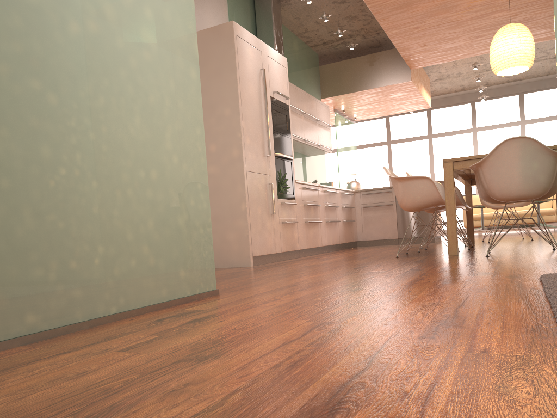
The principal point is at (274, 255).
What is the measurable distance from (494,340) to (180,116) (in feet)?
5.55

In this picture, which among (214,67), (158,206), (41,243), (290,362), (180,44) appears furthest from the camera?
(214,67)

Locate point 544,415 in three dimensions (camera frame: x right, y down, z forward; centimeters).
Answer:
(38, 23, 68)

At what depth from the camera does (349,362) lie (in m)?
1.02

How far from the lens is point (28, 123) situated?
1523 mm

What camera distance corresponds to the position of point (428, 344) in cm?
112

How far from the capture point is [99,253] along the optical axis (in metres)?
1.76

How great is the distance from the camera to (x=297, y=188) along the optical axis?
5.57 metres

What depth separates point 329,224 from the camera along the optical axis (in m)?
6.51

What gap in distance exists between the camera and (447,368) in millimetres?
930

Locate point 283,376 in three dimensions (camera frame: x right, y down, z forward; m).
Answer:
(0.02, 0.24, 0.95)

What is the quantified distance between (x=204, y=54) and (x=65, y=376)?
4142mm

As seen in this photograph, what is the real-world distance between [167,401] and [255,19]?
21.2 feet

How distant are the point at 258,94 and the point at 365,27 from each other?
364 cm

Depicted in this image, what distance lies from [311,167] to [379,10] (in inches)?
111

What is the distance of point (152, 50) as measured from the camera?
207 centimetres

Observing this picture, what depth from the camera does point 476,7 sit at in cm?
569

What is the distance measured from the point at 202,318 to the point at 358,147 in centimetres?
1167

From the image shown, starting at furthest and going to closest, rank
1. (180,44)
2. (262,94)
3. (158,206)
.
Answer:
1. (262,94)
2. (180,44)
3. (158,206)

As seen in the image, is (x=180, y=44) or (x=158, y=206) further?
(x=180, y=44)

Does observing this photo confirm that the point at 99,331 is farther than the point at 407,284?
No

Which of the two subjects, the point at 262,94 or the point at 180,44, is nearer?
the point at 180,44

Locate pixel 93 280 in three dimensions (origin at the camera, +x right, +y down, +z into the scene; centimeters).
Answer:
(-65, 9, 173)
